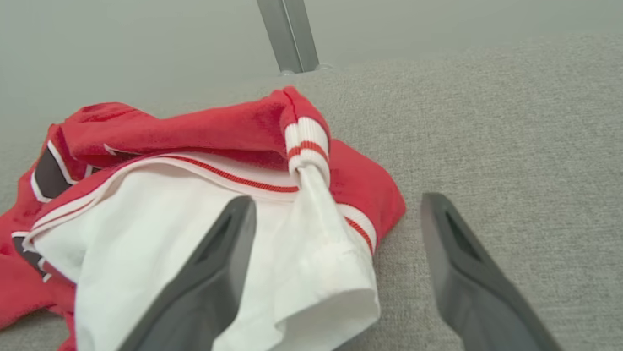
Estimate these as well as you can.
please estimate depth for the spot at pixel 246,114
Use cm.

~16.9 centimetres

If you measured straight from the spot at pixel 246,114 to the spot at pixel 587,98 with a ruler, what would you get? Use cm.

~20.9 centimetres

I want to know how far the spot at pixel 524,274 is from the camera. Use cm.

~16.6 centimetres

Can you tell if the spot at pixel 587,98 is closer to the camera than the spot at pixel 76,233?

no

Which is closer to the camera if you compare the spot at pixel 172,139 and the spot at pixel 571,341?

the spot at pixel 571,341

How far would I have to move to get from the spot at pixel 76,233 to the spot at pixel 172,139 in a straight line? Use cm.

~5.4 centimetres

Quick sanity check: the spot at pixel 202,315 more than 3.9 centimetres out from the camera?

yes

